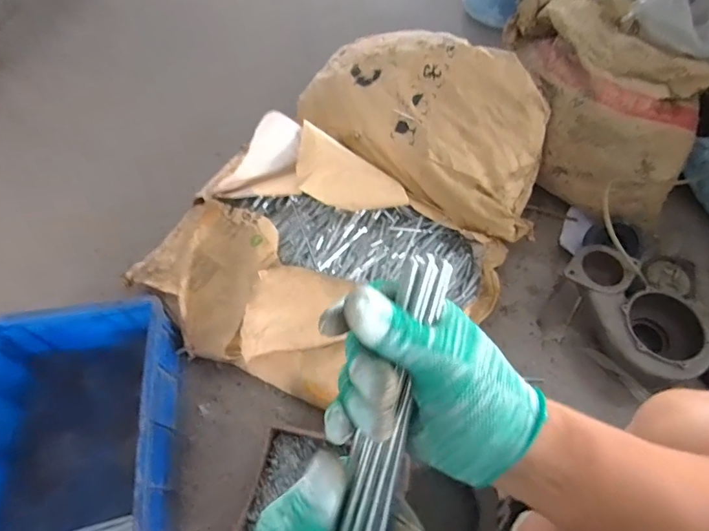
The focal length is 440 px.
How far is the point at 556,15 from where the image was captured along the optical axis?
88.5cm

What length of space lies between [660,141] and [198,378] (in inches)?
39.33

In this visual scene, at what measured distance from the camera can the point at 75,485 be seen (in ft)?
2.439

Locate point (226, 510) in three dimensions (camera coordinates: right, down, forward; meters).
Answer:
(-0.211, 0.407, 0.749)

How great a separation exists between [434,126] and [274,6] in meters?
0.697

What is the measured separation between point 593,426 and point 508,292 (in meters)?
0.684

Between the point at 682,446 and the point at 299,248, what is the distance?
698mm

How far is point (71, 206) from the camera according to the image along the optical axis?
1112 mm

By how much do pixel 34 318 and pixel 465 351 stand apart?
80.9 cm

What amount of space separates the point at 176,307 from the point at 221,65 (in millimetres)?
835

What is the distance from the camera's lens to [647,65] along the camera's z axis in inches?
33.78

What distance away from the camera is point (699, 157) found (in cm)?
94.5

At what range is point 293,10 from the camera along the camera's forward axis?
1226mm

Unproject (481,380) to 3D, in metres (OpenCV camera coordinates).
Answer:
(0.069, 0.062, 0.236)

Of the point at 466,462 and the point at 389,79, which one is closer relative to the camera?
the point at 466,462

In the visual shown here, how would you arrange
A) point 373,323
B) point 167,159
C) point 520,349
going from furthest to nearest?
point 167,159 > point 520,349 > point 373,323

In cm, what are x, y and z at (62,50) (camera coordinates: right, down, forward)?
(-81.6, -60.6, 129.0)

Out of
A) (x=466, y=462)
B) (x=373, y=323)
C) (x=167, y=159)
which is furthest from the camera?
(x=167, y=159)

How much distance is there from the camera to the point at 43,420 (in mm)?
768

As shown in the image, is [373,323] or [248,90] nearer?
[373,323]

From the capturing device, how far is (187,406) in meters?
0.805

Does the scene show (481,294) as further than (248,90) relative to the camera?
No

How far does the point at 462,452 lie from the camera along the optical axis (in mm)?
247
